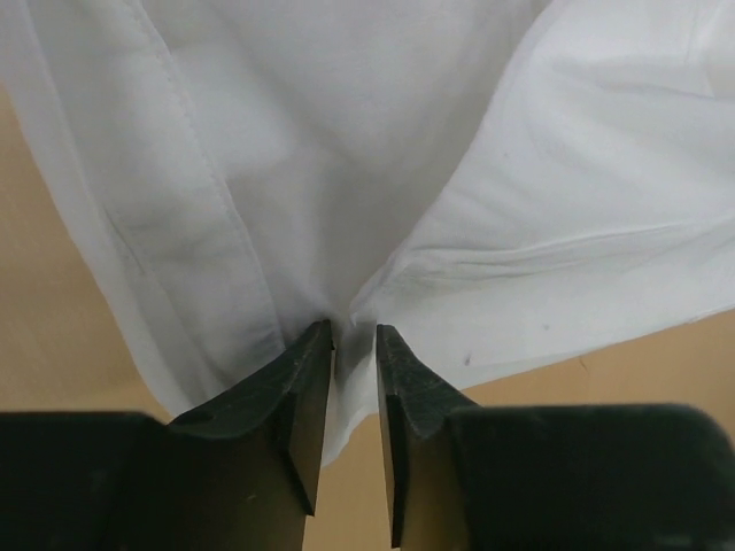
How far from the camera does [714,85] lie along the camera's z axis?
0.16 meters

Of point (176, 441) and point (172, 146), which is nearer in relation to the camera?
point (176, 441)

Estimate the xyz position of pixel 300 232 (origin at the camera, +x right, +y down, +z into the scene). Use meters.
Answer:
(-0.022, -0.016, 0.144)

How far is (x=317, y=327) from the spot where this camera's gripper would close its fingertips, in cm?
1.5

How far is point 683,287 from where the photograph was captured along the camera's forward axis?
21.7 centimetres

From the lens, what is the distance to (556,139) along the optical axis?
0.504 ft

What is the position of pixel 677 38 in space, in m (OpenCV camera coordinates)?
(0.105, -0.083, 0.152)

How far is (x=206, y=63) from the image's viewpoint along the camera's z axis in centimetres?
11.8

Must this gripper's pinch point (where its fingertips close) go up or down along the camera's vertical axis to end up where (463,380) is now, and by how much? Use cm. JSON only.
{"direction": "down", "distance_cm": 2.7}

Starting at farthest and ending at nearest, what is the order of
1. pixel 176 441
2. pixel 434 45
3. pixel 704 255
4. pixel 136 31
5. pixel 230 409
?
1. pixel 704 255
2. pixel 434 45
3. pixel 136 31
4. pixel 230 409
5. pixel 176 441

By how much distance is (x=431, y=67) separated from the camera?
0.14 meters

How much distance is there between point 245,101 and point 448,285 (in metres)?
0.09

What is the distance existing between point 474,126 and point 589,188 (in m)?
0.05

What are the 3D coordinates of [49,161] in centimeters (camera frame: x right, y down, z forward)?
(-8.4, -3.1, 11.6)

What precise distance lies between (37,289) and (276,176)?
0.08 metres

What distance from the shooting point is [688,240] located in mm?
200

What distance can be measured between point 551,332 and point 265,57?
158mm

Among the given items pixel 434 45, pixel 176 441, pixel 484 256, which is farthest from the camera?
pixel 484 256

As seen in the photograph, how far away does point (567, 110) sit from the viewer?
0.15 metres

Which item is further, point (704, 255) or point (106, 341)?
point (704, 255)

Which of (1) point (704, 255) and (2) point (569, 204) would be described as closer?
(2) point (569, 204)

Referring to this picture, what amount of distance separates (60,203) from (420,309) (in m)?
0.12

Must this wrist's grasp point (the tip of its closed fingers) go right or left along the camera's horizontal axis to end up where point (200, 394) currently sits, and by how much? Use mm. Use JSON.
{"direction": "left", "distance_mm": 54}

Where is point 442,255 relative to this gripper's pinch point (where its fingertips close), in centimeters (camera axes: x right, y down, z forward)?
(3.1, -2.6, 1.1)

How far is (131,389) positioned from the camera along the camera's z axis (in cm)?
15.1

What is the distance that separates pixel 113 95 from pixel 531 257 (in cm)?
14.6

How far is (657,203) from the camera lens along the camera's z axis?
0.18m
